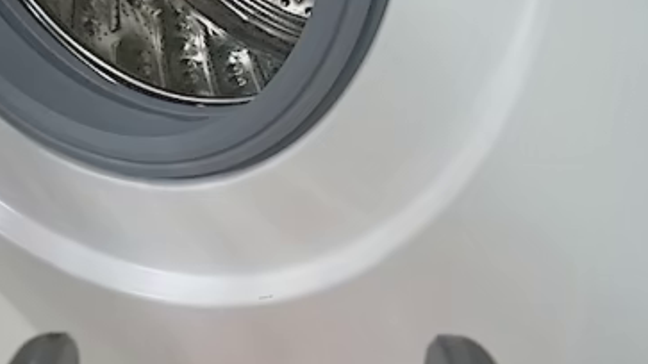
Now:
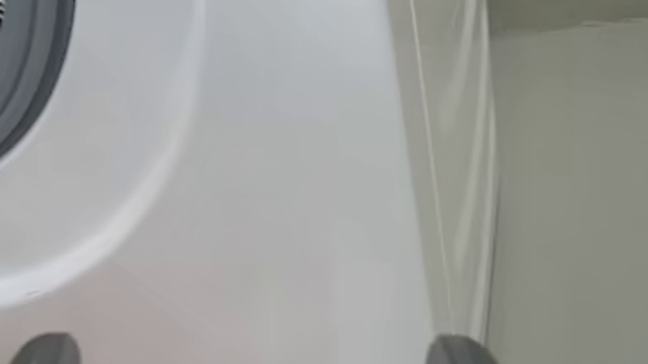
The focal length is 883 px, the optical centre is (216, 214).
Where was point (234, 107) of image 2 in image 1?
[533, 152]
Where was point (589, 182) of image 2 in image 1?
out of view
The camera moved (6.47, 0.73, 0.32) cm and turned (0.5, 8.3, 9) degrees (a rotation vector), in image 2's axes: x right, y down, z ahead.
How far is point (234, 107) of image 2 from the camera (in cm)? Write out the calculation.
In image 1: (533, 152)
Lens distortion: small
Corrected for the turn = (533, 152) rotated by (-0.5, -8.3, -9) degrees = (383, 125)
Parallax in x = 383 - 234 = 149 px
Pixels from centre = 383 - 216 = 167 px
Depth = (focal length * move right - pixels from centre * move ahead) / parallax = (883 * 6.47 - 167 * 0.32) / 149 = (5713.01 - 53.44) / 149 = 5659.57 / 149 = 38.0 cm
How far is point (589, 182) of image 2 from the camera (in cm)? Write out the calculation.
In image 1: out of view, so can't triangulate
Depth by eye: about 79.9 cm
